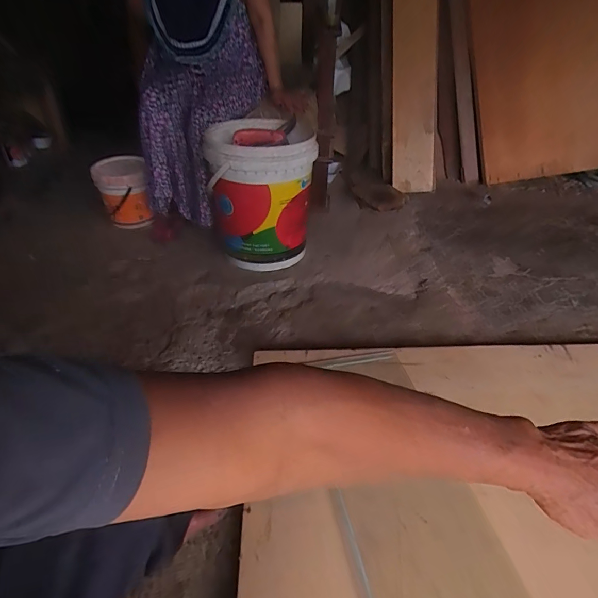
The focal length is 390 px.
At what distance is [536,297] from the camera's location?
111.2 centimetres

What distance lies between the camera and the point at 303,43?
1.945 meters

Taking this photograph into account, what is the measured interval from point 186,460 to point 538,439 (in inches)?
11.18

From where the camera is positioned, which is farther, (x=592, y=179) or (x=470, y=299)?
(x=592, y=179)

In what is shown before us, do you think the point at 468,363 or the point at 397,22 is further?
the point at 397,22

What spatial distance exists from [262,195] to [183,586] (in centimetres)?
82.9

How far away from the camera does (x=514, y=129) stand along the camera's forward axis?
5.686 feet

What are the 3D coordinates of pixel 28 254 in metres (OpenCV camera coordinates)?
(-0.863, -0.142, 1.253)

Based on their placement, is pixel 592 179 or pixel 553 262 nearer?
pixel 553 262

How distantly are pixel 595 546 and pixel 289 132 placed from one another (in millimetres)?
1137

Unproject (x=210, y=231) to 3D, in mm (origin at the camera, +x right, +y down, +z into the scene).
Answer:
(-260, -198, 1157)

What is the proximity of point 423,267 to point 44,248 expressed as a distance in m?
1.218

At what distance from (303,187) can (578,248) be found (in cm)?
98.7

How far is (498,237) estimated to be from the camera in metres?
1.380

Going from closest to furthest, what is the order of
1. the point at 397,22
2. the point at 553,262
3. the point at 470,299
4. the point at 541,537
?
the point at 541,537, the point at 470,299, the point at 553,262, the point at 397,22

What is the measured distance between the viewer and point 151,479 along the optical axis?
180 millimetres

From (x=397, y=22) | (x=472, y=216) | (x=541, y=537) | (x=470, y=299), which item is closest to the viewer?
(x=541, y=537)

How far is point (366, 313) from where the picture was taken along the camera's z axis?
3.414 ft

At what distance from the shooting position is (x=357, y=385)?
250mm

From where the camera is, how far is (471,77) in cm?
179.5

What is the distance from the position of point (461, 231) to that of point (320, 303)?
2.295 feet

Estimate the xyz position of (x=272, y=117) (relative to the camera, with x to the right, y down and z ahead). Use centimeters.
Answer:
(-8.2, -55.7, 120.8)

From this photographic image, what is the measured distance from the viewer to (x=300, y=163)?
1.015 m
